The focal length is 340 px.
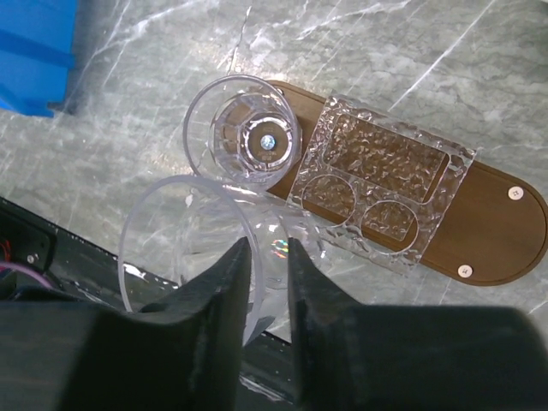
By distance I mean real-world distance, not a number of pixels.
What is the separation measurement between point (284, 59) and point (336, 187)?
0.168 metres

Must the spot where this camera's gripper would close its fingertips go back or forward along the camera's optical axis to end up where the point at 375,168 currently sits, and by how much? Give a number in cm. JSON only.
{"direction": "forward", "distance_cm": 7.5}

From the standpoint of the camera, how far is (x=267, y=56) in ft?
1.102

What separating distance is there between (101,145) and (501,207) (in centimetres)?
42.1

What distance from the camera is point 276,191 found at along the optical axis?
12.95 inches

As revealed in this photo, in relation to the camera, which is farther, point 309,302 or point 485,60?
point 485,60

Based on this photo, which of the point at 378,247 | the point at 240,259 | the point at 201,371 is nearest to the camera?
the point at 201,371

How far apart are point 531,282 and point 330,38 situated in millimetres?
298

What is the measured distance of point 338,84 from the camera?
32.4 centimetres

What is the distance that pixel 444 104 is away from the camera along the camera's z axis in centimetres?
30.5

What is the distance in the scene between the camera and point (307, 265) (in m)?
0.107

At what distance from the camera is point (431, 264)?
30.2cm

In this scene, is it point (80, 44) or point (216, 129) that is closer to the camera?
point (216, 129)

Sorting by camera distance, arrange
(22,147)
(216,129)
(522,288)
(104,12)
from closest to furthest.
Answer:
(216,129) < (522,288) < (104,12) < (22,147)

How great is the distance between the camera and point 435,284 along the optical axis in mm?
330

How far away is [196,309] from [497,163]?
32.1cm

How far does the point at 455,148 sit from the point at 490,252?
5.20 inches

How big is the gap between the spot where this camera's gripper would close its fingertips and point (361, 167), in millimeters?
106

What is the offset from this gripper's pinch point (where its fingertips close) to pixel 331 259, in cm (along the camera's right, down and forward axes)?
(5.9, 4.0, 20.2)

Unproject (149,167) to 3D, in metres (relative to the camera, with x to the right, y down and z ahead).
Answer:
(-0.150, -0.041, 0.385)

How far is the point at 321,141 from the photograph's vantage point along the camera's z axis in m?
0.228

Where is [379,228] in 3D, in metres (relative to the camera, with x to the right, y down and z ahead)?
(0.068, 0.017, 0.231)

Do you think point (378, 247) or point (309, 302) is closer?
point (309, 302)

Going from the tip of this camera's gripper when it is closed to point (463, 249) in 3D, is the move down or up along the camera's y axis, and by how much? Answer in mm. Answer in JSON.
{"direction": "down", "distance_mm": 22}

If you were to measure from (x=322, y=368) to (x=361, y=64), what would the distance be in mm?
319

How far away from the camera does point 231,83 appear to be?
0.239 metres

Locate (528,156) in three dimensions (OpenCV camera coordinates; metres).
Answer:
(0.221, -0.042, 0.296)
